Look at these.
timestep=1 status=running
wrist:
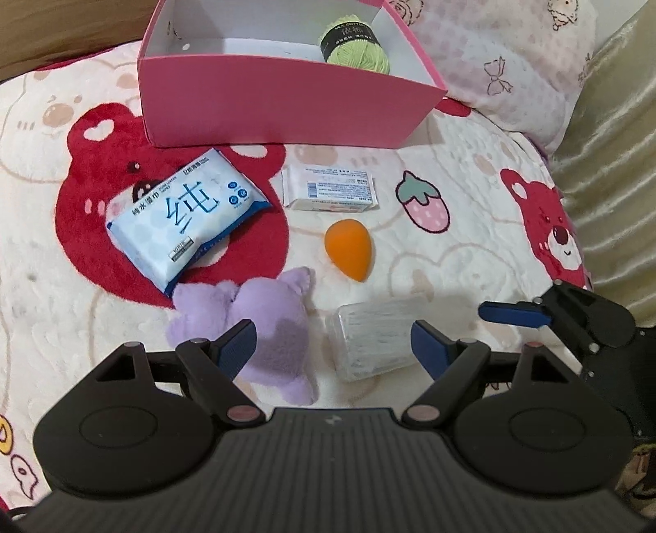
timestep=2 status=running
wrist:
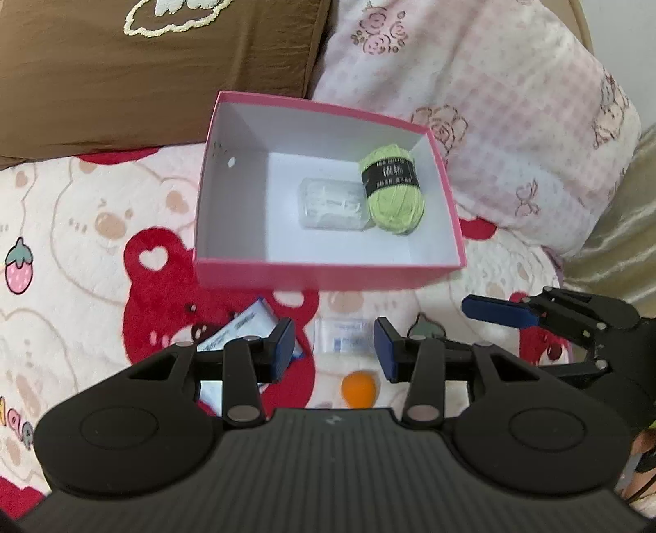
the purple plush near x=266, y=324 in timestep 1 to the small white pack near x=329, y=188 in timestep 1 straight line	14.1 cm
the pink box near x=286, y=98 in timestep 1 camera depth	23.5 cm
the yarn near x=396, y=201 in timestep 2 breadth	7.2 cm
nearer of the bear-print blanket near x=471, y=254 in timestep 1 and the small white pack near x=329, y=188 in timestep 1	The small white pack
